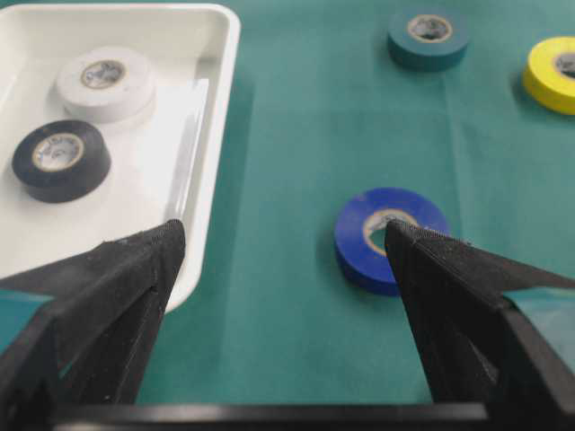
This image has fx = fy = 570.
**Not the length, the width: how wide is the white tape roll seen at column 106, row 84 in m?**
approximately 0.077 m

**Would you mind estimating how wide the black tape roll seen at column 60, row 162 is in m?**
approximately 0.064 m

**How far does the white tape roll seen at column 106, row 84 lie from the point of view of this shot in m?**
approximately 0.469 m

